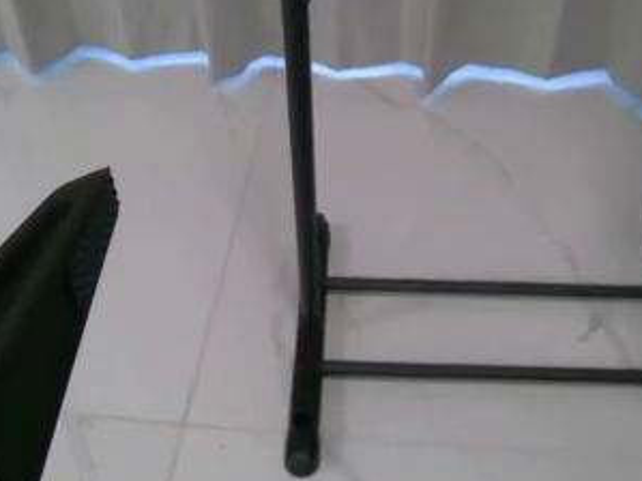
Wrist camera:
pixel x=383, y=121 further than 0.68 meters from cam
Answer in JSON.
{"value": true}
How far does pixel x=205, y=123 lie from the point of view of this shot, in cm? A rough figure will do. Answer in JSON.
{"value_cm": 134}
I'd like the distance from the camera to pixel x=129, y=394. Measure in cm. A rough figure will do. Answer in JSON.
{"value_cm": 91}
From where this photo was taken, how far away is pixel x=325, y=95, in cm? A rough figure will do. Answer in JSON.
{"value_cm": 138}
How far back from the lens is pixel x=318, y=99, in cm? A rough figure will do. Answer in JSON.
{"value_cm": 136}
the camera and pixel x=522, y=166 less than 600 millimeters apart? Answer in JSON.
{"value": false}
